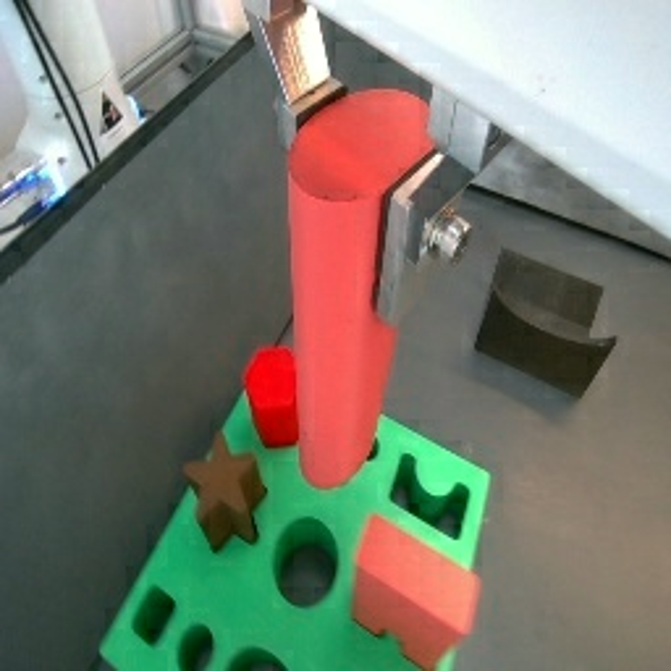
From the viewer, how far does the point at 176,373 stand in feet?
1.316

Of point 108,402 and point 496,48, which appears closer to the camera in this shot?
point 496,48

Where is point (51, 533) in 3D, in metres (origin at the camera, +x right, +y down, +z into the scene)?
(-0.219, 0.116, 0.321)

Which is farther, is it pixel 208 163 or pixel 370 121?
pixel 208 163

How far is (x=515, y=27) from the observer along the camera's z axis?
7.1 centimetres

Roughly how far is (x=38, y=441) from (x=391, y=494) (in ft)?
0.989

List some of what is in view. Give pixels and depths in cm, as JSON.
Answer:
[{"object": "board", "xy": [187, 583], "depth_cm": 31.7}]

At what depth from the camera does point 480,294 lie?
0.523 meters

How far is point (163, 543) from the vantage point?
33.2cm

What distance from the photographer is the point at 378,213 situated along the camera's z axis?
0.131 metres

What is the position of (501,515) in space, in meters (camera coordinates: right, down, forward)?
(0.166, 0.126, 0.388)

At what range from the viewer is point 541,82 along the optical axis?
0.070m

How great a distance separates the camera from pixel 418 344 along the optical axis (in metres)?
0.487

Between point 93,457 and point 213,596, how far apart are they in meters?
0.138

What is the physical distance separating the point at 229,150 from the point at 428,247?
0.395m

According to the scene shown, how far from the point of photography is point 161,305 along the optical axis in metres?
0.398

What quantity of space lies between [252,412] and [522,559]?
262 mm

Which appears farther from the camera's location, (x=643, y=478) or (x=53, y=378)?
(x=643, y=478)
